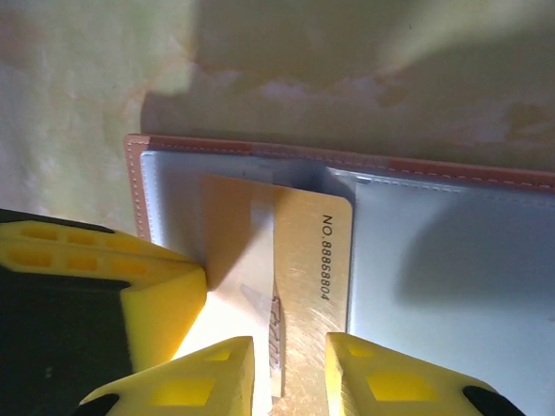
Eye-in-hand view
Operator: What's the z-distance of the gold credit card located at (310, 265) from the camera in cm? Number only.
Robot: 10.4
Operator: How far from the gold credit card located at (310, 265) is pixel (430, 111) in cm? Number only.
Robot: 5.1
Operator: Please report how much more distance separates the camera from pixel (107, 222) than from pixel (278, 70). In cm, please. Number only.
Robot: 7.0
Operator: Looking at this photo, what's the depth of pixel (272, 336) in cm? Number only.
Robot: 12.1
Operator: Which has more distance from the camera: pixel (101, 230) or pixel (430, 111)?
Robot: pixel (101, 230)
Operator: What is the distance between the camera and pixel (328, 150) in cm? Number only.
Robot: 10.1
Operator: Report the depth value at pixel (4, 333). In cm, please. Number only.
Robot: 8.0
